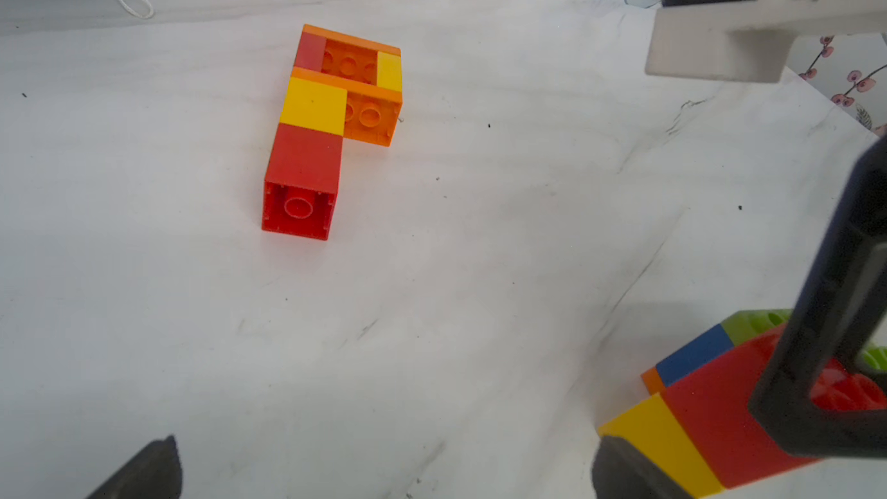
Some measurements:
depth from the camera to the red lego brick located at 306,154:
199 mm
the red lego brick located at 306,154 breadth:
30 mm
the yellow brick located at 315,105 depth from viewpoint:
223 mm
